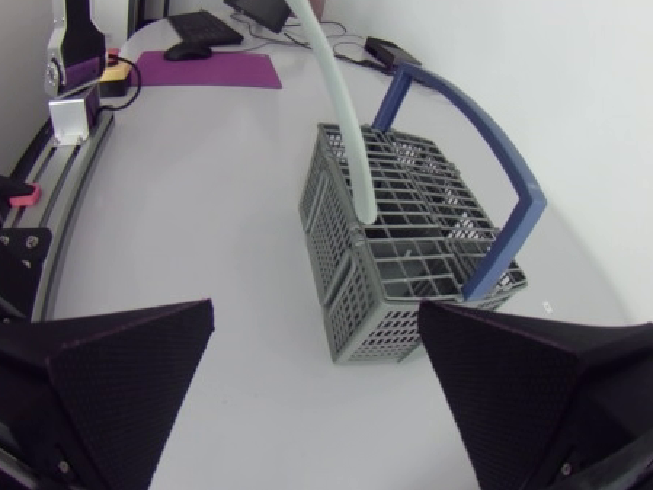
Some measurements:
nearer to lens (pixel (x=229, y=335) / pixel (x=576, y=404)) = pixel (x=576, y=404)
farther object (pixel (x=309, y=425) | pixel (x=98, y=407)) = pixel (x=309, y=425)
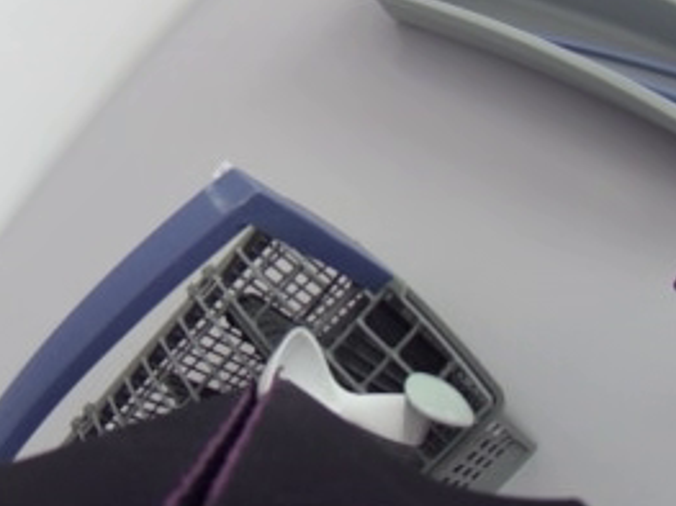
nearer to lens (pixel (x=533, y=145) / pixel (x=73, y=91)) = pixel (x=533, y=145)
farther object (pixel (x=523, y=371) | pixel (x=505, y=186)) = pixel (x=505, y=186)
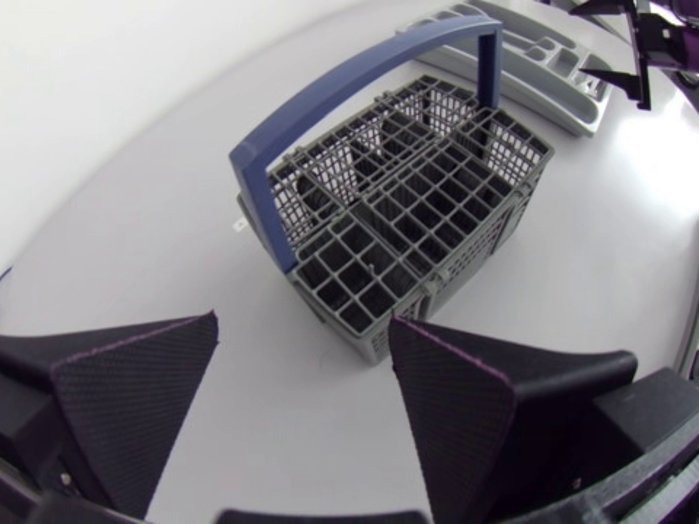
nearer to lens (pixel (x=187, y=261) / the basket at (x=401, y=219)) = the basket at (x=401, y=219)
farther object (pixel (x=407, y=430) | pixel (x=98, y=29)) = pixel (x=98, y=29)
